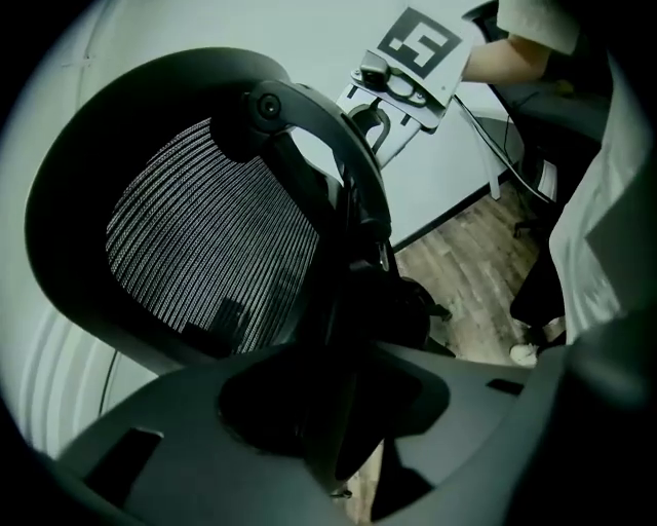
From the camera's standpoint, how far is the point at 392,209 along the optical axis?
41.93 inches
